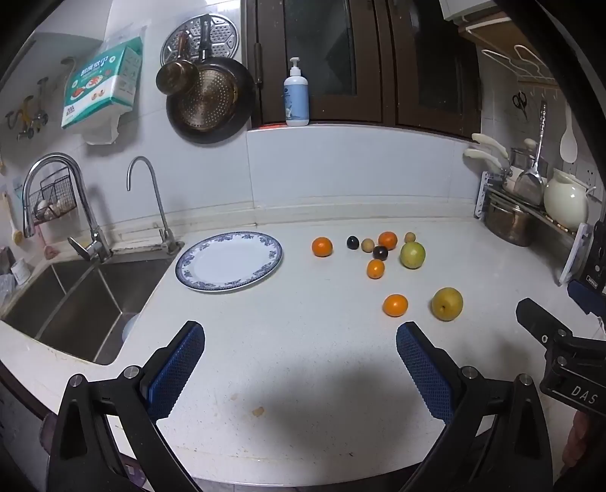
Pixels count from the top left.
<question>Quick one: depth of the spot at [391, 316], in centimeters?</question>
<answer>I'd estimate 30.9 centimeters.</answer>
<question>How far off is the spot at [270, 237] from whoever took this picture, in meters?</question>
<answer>Roughly 0.515 meters.</answer>
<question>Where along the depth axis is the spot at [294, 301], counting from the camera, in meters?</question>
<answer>Somewhere near 0.355 meters.</answer>
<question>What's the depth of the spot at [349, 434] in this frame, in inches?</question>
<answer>I'd estimate 7.0 inches.</answer>
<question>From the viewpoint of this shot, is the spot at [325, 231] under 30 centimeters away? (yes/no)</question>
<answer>No</answer>
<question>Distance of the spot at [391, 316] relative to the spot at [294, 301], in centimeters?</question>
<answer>Looks like 14.7 centimeters.</answer>
